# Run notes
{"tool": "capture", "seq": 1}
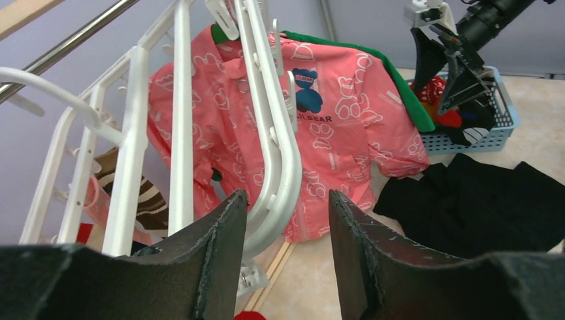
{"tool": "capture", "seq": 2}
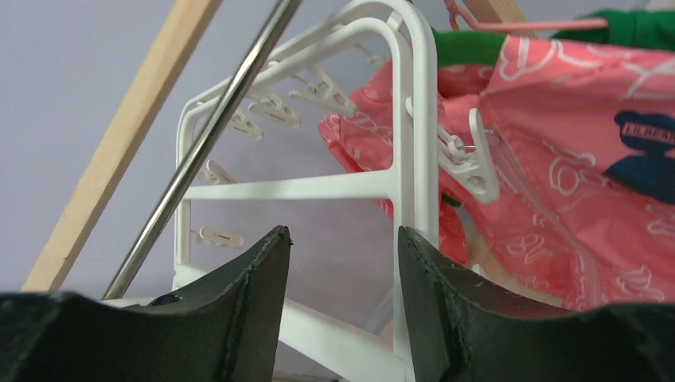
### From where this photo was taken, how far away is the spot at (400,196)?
about 14.3 centimetres

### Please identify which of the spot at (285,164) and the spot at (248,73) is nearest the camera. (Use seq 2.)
the spot at (248,73)

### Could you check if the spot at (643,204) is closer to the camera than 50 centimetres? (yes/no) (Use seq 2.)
yes

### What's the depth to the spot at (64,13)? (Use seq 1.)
about 47.0 centimetres

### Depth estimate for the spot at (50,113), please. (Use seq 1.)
about 49.1 centimetres

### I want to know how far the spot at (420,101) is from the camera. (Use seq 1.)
about 62.1 centimetres

